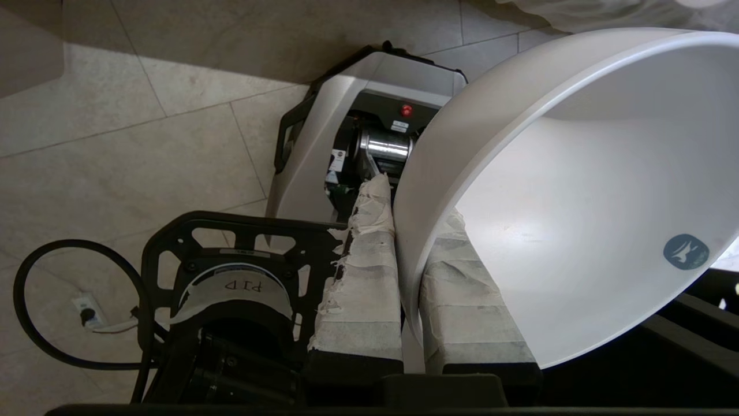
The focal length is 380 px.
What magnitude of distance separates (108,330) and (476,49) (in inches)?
61.72

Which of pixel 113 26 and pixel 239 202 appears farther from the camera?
pixel 239 202

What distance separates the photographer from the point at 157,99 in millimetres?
1048

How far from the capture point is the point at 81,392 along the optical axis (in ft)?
4.909

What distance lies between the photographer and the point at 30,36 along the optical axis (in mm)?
788

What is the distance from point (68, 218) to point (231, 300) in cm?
123.8

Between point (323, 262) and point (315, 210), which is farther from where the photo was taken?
point (315, 210)

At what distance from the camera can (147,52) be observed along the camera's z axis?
0.988 metres

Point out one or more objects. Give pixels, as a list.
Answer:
- dish (578, 191)

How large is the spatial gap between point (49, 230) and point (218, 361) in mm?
1336

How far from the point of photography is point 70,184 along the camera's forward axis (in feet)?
3.642

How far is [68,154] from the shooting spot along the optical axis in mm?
1072

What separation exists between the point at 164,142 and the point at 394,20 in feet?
2.484

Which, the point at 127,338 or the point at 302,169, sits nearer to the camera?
the point at 302,169

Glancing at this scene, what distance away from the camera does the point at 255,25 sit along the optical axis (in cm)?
100.6

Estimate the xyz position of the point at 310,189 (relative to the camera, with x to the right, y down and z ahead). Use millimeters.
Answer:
(-159, -55, 996)

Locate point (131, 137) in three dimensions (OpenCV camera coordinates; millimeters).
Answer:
(-692, -207, 1083)

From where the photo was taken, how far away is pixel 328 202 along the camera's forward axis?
102.7 cm
